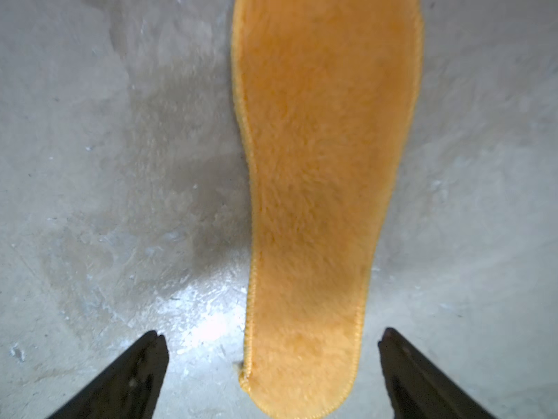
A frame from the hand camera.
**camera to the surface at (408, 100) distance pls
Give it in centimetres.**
10.8 centimetres

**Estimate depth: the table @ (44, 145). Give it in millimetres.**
104 millimetres

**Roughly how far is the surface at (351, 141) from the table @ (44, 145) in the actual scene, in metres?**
0.142 metres

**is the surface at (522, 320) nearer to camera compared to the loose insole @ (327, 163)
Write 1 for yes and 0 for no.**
0

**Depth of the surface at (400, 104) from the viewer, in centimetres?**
10.8 centimetres

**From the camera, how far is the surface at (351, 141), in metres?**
0.109 metres

